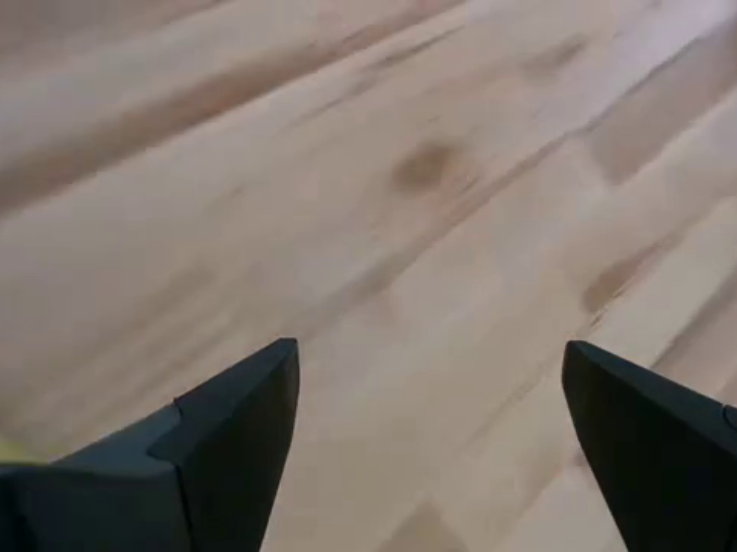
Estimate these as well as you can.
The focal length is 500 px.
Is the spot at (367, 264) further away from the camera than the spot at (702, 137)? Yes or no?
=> no
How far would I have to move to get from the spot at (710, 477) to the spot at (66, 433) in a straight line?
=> 187 millimetres
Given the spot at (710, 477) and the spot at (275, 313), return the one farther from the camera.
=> the spot at (275, 313)
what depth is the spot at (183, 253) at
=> 197 millimetres
